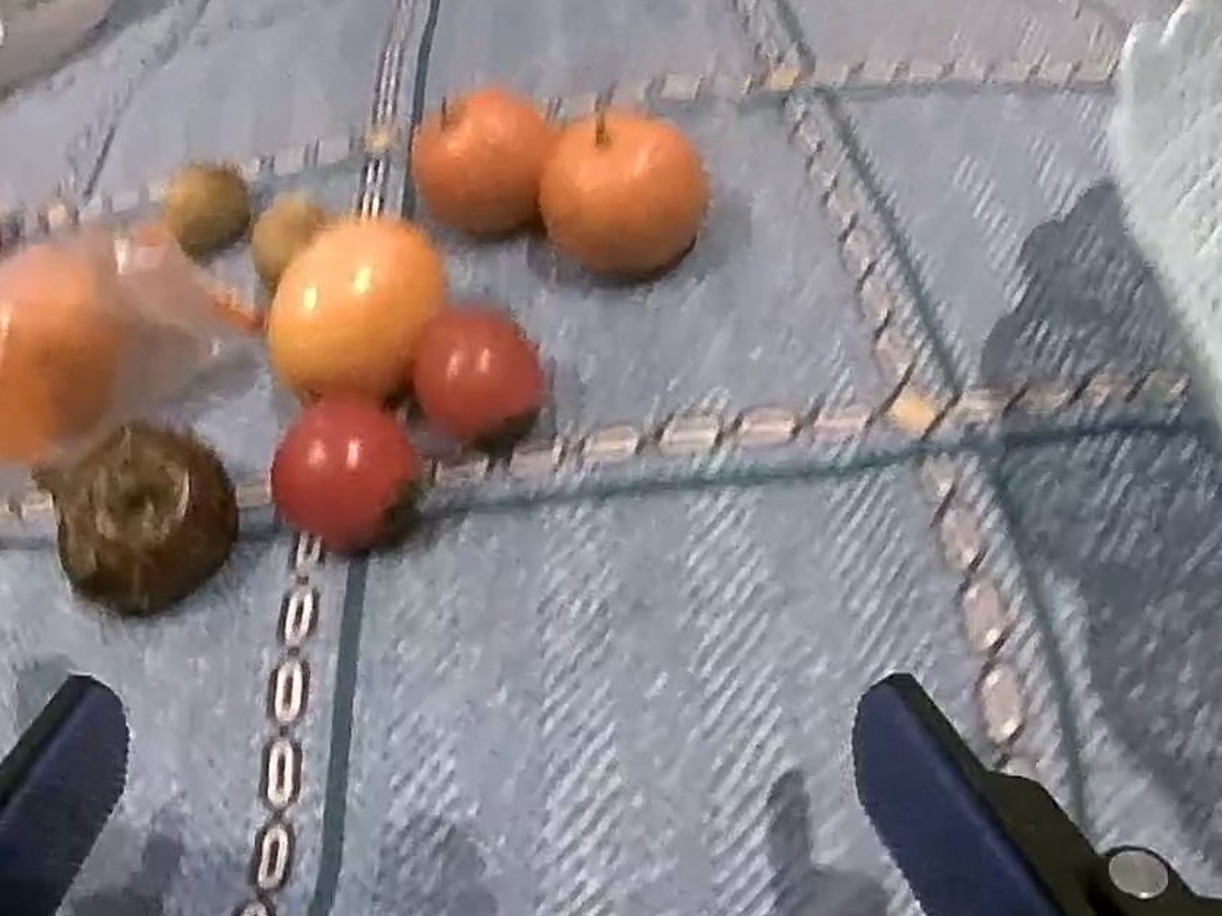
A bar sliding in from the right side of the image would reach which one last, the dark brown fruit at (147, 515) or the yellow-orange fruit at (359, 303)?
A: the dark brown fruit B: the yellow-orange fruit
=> A
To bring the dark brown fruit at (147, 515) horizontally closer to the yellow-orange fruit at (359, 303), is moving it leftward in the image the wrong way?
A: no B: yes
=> B
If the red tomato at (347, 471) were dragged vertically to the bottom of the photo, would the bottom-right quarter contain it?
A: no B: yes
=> A
